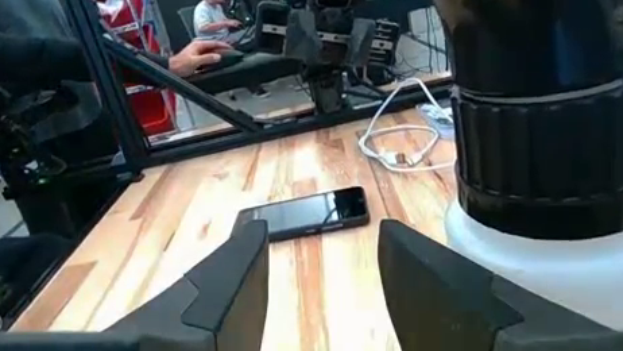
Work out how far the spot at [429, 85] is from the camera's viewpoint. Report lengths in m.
Seen from the camera, the spot at [429, 85] lies at a depth of 0.762 m.
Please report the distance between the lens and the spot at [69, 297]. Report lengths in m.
The z-distance from the camera to the spot at [69, 297] is 0.431 m.
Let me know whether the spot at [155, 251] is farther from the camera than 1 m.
No
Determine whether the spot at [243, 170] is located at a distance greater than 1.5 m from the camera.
No
